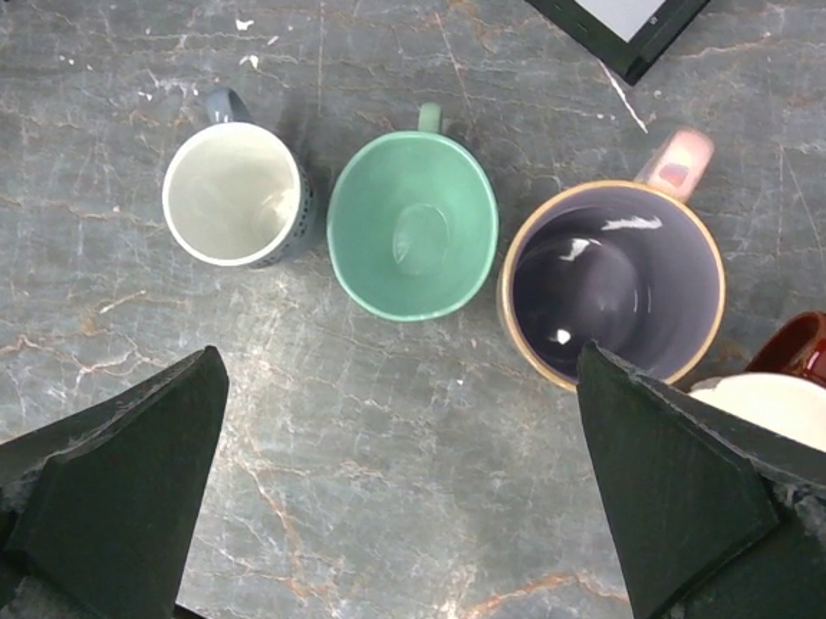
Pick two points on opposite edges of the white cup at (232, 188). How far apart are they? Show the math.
Actual size ~ 7.0 cm
Endpoints: (177, 242), (281, 141)
Size in the image = sqrt((281 - 177)**2 + (242 - 141)**2) = 145 px
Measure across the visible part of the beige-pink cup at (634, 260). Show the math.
Actual size ~ 8.5 cm
Endpoints: (500, 274), (719, 252)
Size in the image = sqrt((719 - 500)**2 + (274 - 252)**2) = 220 px
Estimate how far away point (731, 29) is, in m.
0.355
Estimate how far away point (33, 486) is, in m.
0.073
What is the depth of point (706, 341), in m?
0.237
